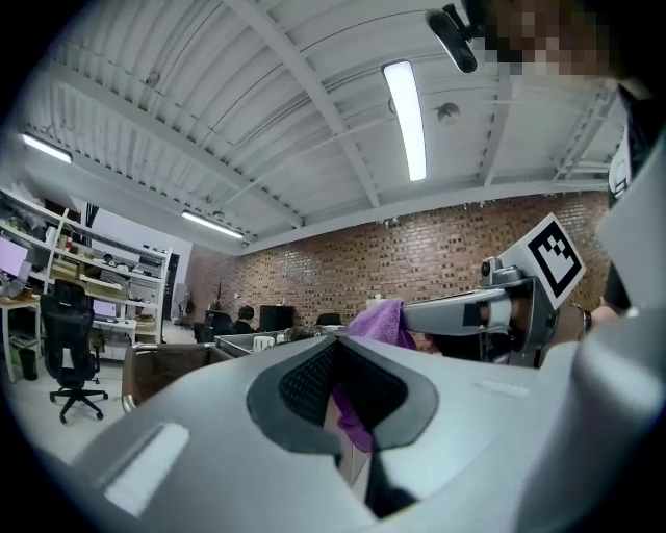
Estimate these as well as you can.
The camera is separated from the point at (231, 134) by 1.6 m.
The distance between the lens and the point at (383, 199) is 2.9 m.
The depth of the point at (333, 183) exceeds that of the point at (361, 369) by 2.6 m.
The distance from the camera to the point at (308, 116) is 1.6 m.
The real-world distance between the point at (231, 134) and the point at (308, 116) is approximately 1.1 m.
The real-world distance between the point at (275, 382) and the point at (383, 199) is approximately 3.3 m.
